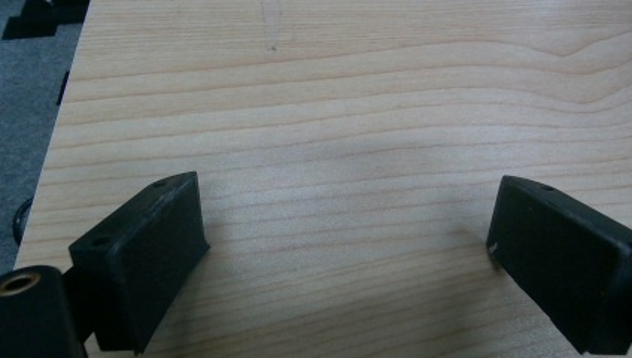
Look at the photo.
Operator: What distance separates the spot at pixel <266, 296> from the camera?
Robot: It's 9.1 centimeters away.
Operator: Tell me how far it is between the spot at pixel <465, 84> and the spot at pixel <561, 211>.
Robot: approx 7.3 centimeters
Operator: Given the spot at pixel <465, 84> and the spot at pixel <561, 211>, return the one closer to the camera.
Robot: Pretty sure it's the spot at pixel <561, 211>.
